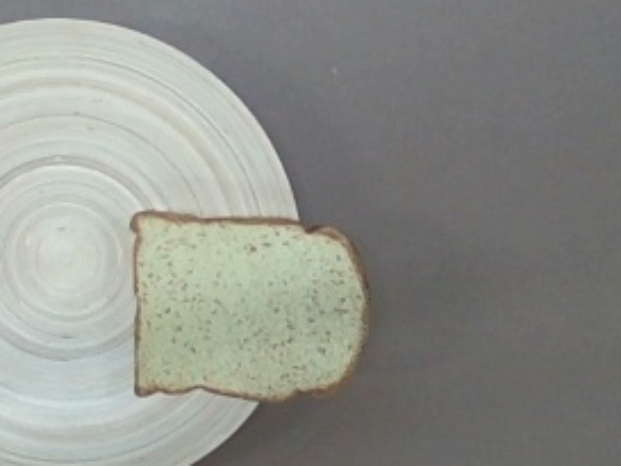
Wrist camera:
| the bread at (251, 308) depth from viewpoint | 53 centimeters. |
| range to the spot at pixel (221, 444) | 59 centimeters. |
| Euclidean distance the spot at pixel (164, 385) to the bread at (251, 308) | 7 centimeters. |
